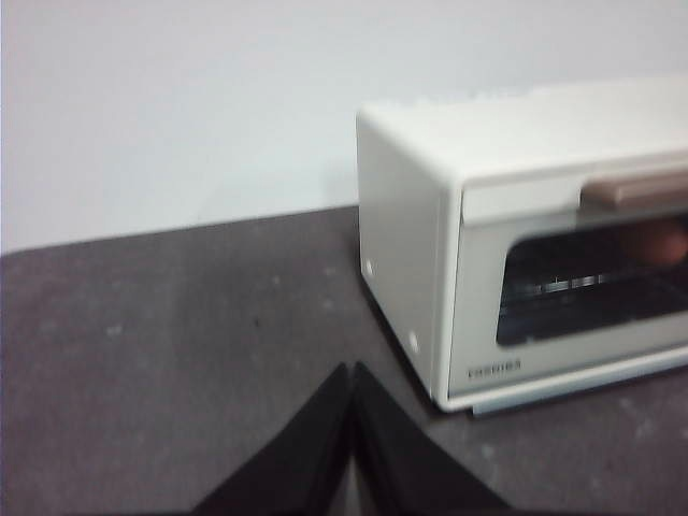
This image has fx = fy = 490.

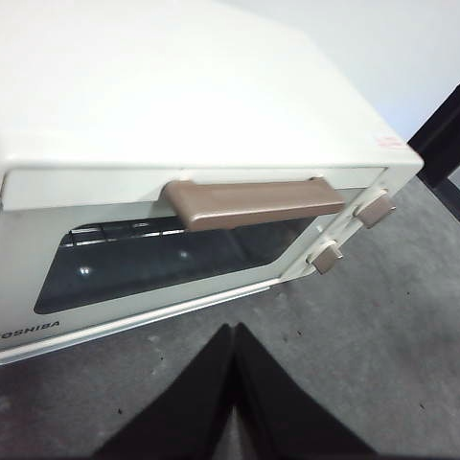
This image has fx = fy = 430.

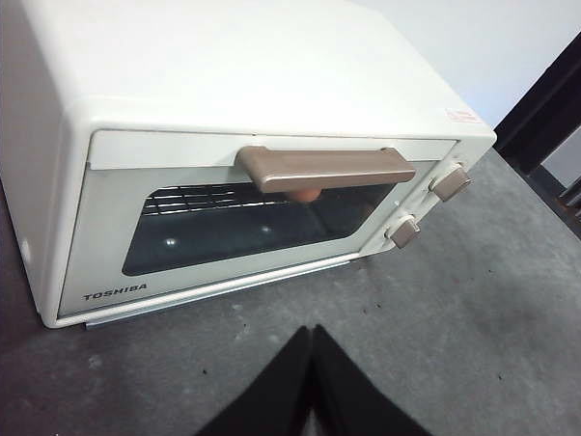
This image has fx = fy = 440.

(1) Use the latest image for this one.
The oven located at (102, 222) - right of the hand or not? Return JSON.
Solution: {"estimate": false}
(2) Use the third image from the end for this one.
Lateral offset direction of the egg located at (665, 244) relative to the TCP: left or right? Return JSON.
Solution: {"estimate": "right"}
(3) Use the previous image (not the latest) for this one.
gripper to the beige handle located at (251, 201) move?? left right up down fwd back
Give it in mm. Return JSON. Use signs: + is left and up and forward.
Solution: {"left_mm": -8, "up_mm": 2, "forward_mm": 126}
